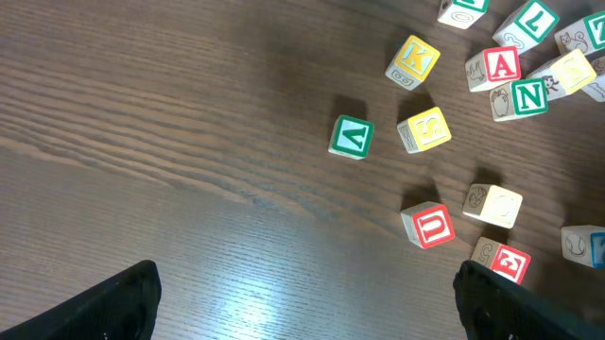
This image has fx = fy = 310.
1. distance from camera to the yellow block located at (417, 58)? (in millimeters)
The yellow block located at (417, 58) sits about 260 millimeters away.
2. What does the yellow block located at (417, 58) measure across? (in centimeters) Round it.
About 3 centimeters.
